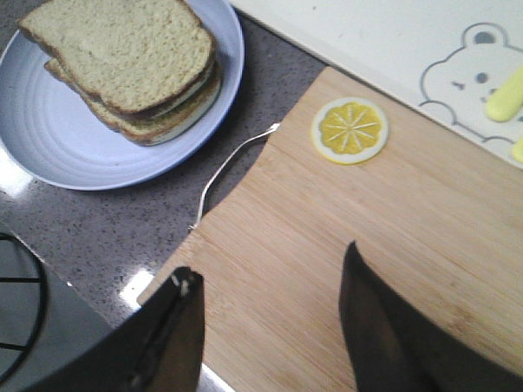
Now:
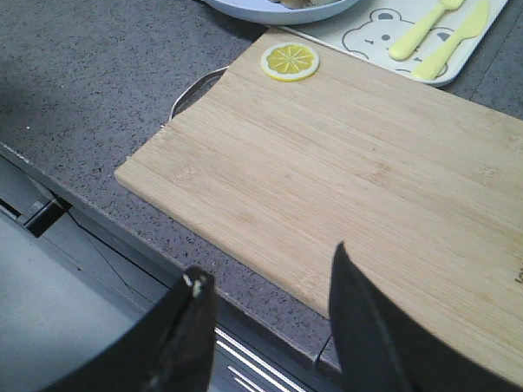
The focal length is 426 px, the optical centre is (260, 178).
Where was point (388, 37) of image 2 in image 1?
[486, 78]
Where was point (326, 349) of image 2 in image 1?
out of view
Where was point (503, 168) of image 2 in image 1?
out of view
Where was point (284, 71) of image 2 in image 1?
[341, 149]
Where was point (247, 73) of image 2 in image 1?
[294, 148]
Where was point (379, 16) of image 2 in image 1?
[475, 38]
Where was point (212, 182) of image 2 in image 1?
[249, 322]
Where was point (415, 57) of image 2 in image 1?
[522, 115]
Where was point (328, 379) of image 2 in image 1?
out of view
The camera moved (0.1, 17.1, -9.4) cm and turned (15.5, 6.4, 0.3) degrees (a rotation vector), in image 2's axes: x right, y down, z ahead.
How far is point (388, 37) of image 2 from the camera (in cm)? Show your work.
Match in image 1: (486, 78)
Lens distortion: small
Corrected for the turn = (486, 78) rotated by (-15.5, -6.4, -0.3) degrees = (423, 196)
Shift in y = 196 - 37 = 159 px
Pixels from centre = 196 - 178 = 18 px
Depth = (focal length · move down - pixels from centre · move ahead) / shift = (426 · 17.1 - 18 · (-9.4)) / 159 = (7284.6 - (-169.2)) / 159 = 7453.8 / 159 = 46.9 cm
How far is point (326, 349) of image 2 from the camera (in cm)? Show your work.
Match in image 1: out of view, so can't triangulate
Estimated depth ≈ 28.8 cm
